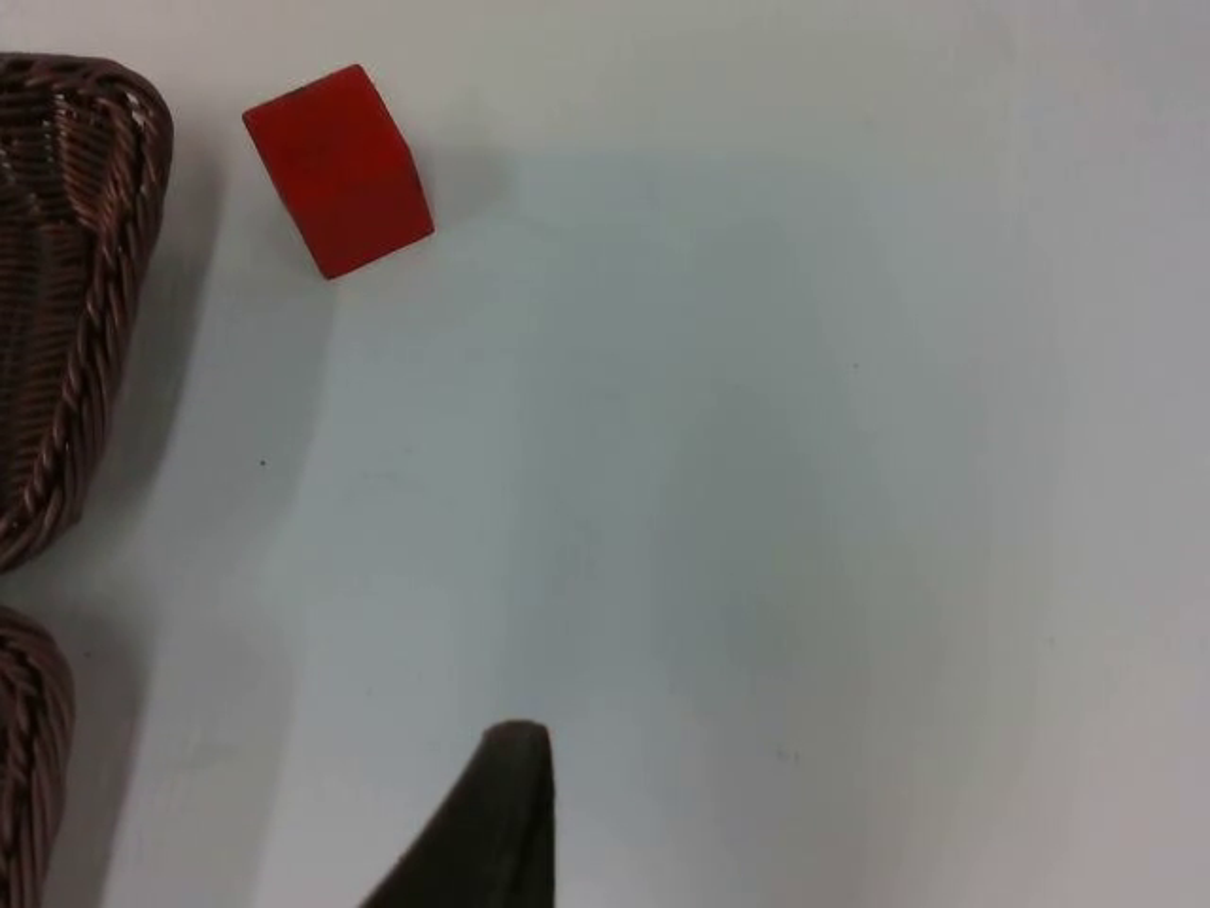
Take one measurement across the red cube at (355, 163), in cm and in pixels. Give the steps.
Real size: about 4.9 cm
Opposite edges: (281, 200), (404, 140)
Size in the image = sqrt((404 - 281)^2 + (200 - 140)^2) = 137 px
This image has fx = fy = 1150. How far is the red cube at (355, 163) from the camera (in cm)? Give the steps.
Depth = focal length * real size / size in the image = 1150 * 4.9 / 137 = 41.1 cm
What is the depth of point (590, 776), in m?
0.386
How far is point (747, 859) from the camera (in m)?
0.375
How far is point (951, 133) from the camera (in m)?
0.479
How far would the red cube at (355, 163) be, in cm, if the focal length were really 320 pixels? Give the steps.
Depth = focal length * real size / size in the image = 320 * 4.9 / 137 = 11.4 cm
